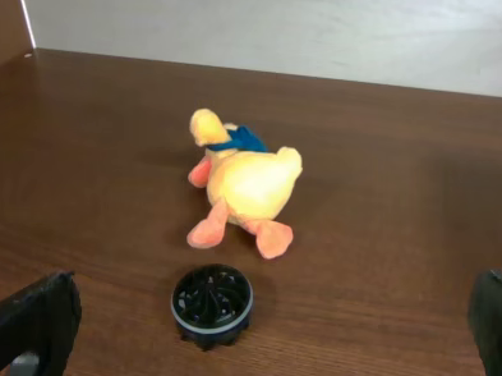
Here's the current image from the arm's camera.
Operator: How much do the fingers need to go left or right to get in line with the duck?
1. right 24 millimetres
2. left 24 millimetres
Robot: 2
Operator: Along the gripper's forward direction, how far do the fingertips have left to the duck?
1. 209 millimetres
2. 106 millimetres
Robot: 1
